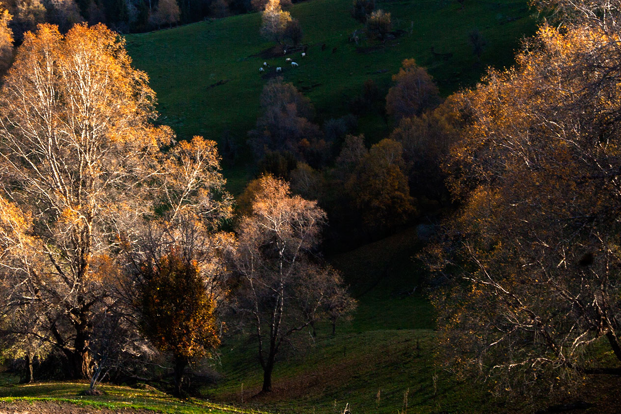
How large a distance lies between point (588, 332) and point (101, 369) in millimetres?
19829

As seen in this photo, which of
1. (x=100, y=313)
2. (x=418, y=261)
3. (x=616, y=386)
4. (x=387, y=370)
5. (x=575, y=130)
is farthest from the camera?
(x=418, y=261)

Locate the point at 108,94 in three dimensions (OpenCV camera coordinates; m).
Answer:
(-11.65, -6.44, 40.28)

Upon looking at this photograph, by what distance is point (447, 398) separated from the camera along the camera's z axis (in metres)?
35.4

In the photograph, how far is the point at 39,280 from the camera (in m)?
34.0

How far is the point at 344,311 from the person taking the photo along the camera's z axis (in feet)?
169

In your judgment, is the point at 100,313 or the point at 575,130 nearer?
the point at 575,130

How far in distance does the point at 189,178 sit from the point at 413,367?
50.1ft

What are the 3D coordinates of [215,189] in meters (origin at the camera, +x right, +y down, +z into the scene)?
(-5.79, -1.03, 43.05)

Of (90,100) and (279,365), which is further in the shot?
(279,365)

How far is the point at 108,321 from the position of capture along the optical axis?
34.4m

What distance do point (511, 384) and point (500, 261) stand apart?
177 inches

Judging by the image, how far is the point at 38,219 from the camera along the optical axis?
3841 cm

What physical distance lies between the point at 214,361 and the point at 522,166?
27.9 metres

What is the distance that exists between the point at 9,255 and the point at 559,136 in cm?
2386

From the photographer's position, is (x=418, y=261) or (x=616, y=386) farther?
(x=418, y=261)

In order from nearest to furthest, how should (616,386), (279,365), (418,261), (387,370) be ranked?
(616,386) → (387,370) → (279,365) → (418,261)

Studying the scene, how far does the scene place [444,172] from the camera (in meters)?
65.8

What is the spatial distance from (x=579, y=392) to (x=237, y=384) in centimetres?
2499

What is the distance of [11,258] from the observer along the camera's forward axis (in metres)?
33.0

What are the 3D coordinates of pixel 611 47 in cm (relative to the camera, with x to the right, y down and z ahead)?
(854, -472, 2280)

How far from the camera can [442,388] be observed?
36.7 m

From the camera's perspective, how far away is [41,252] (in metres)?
34.0
